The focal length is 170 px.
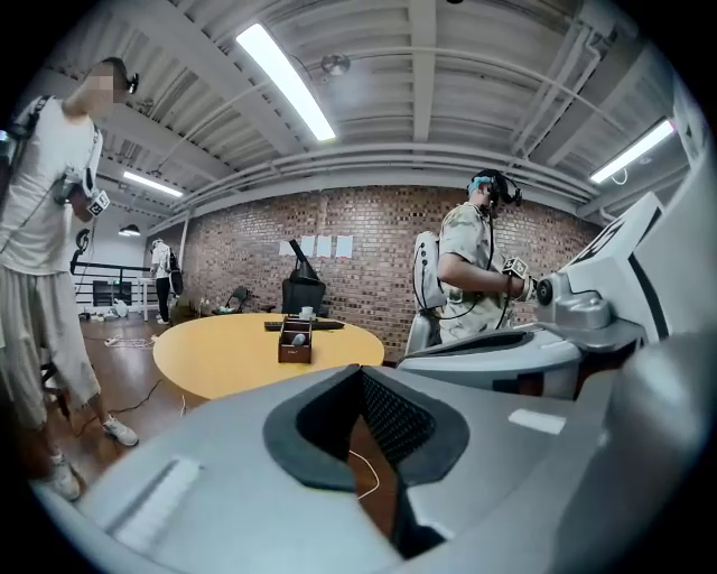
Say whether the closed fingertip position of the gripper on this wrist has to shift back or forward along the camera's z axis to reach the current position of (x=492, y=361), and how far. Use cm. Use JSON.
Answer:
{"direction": "back", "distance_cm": 3.8}

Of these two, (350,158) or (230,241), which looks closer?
(350,158)

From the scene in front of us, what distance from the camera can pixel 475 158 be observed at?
63.08 inches

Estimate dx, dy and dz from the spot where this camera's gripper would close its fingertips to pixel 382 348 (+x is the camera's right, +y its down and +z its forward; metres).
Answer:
(0.101, 0.227, 0.602)

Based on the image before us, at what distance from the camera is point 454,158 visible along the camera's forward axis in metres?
1.530

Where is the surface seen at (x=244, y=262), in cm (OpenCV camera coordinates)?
(-198.4, -37.8, 263.5)

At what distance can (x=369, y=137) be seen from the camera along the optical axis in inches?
72.72

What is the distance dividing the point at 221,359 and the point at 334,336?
506 millimetres

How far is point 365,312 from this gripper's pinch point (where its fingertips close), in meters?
2.028

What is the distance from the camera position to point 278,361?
48.1 cm

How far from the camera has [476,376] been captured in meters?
0.073

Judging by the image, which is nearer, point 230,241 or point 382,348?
point 382,348

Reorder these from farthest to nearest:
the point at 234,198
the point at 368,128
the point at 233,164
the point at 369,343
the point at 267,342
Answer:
the point at 234,198 > the point at 233,164 > the point at 368,128 > the point at 369,343 > the point at 267,342

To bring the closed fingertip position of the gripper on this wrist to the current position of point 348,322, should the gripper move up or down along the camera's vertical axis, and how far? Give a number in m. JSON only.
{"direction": "down", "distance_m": 0.441}

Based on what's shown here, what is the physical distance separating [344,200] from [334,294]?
1.323 meters

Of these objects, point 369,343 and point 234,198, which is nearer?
point 369,343

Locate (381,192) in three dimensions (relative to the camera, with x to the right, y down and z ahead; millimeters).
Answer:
(319, -1248, 2108)

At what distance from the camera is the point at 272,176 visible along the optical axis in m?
2.214

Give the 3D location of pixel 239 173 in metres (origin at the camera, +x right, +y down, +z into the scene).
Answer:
(-1.874, -1.760, 2.057)

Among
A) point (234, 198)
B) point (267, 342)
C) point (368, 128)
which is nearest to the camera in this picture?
point (267, 342)

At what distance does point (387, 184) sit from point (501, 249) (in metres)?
1.726

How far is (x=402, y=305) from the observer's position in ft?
6.600

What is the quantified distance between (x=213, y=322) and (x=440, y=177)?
109.80 inches

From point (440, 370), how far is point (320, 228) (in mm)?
2434

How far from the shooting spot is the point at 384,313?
6.752ft

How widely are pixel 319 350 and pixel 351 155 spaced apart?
7.707 feet

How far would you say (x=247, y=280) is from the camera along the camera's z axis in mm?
2609
